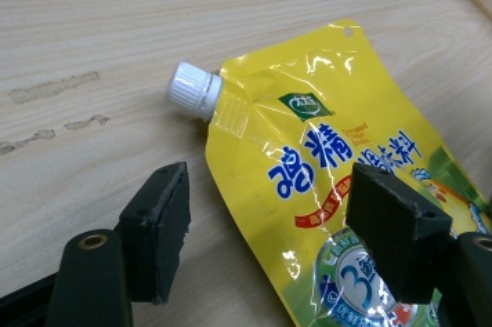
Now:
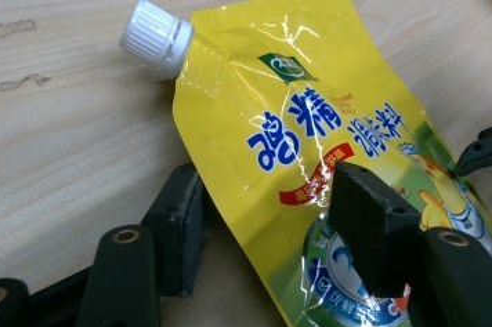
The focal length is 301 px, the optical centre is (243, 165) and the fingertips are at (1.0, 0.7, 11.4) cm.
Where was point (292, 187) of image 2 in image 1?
[306, 212]
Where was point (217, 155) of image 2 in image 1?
[241, 187]
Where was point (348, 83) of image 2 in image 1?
[364, 114]
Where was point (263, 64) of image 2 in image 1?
[282, 104]
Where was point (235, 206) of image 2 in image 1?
[255, 229]
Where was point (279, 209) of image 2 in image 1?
[295, 231]
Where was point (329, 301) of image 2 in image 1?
[337, 312]
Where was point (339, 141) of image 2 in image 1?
[349, 171]
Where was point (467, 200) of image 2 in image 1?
[479, 224]
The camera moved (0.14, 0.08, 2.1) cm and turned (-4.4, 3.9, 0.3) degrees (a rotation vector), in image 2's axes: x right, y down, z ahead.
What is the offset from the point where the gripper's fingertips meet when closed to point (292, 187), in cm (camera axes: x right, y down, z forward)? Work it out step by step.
Match in image 1: (306, 212)
Lens distortion: small
With the camera's turn undone = (306, 212) rotated by (4.4, -3.9, -0.3) degrees = (285, 188)
Shift in x = 285 − 292 = -7 px, too small to triangulate
Depth ≈ 11.1 cm
Right of the camera = (x − centre x) × depth / focal length = (292 − 243) × 11.1 / 301 = 1.8 cm
Down from the camera = (y − centre y) × depth / focal length = (187 − 165) × 11.1 / 301 = 0.8 cm
From the fingertips = (right, down, depth) − fingertips = (1.8, 0.8, 11.1) − (1.0, 0.7, 11.4) = (0.8, 0.1, -0.3) cm
Would closing now pinch that exact spot? yes
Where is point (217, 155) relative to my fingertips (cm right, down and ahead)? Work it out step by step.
Match in image 1: (241, 187)
Lens distortion: small
With the camera's turn undone = (241, 187) rotated by (4.4, -3.9, -0.3) degrees = (221, 164)
Shift in y = 164 − 155 = 9 px, too small to triangulate
Depth ≈ 9.4 cm
Right of the camera = (x − centre x) × depth / focal length = (217 − 243) × 9.4 / 301 = -0.8 cm
Down from the camera = (y − centre y) × depth / focal length = (155 − 165) × 9.4 / 301 = -0.3 cm
From the fingertips = (right, down, depth) − fingertips = (-0.8, -0.3, 9.4) − (1.0, 0.7, 11.4) = (-1.8, -1.0, -2.0) cm
Would closing now pinch that exact spot? maybe
